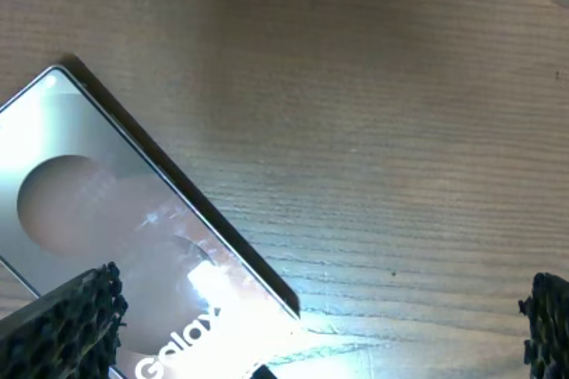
Input: How far should you strafe to line up with the flat glossy brownish phone near (x=94, y=216)? Reply in plain English.
Output: About 11 centimetres to the left.
Input: Please estimate how far the flat glossy brownish phone near (x=94, y=216) lies ahead of the gripper tips along its pointing axis. Reply in plain English.
Output: About 10 centimetres.
